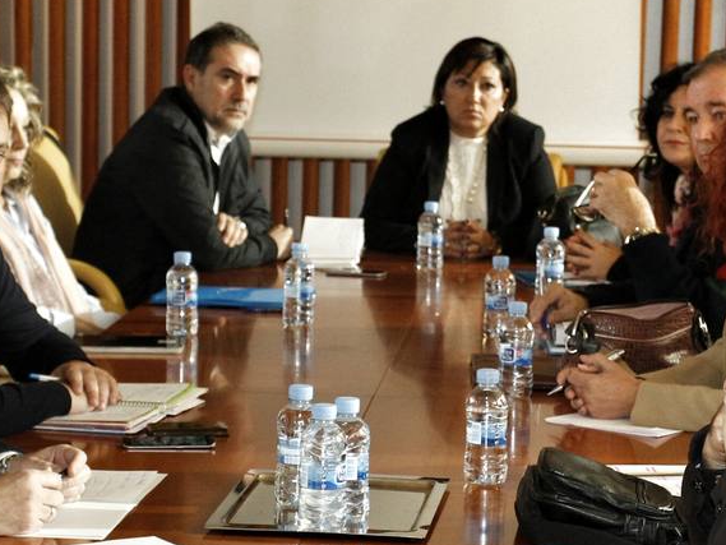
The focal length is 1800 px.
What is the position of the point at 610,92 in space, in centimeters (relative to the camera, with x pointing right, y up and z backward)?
(101, 73, -743)

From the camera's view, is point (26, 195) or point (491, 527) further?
point (26, 195)

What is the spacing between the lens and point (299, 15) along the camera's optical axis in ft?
24.8

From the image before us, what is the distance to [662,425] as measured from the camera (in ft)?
10.9

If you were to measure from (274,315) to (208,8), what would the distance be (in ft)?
10.3

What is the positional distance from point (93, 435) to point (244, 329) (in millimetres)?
1261

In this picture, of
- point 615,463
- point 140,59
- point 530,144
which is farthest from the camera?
point 140,59

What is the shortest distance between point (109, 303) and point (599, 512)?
359 centimetres

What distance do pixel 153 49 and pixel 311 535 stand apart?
5.33m

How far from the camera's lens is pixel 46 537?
2475 mm

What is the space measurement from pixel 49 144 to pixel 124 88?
1.06 meters

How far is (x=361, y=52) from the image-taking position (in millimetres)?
7566

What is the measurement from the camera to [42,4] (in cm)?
761

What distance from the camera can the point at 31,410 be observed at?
327cm

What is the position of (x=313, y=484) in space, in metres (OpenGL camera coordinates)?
(-0.07, -0.31, -2.60)

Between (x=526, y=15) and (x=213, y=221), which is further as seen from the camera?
(x=526, y=15)

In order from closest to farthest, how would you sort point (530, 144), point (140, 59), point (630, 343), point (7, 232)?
point (630, 343) → point (7, 232) → point (530, 144) → point (140, 59)

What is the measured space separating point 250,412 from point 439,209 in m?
3.15

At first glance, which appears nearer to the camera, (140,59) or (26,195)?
(26,195)

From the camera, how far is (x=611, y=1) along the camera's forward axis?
739 centimetres

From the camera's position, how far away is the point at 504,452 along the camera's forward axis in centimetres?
297

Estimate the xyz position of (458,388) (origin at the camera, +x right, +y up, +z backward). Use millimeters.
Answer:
(195, -238, -3684)

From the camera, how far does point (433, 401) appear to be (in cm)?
354
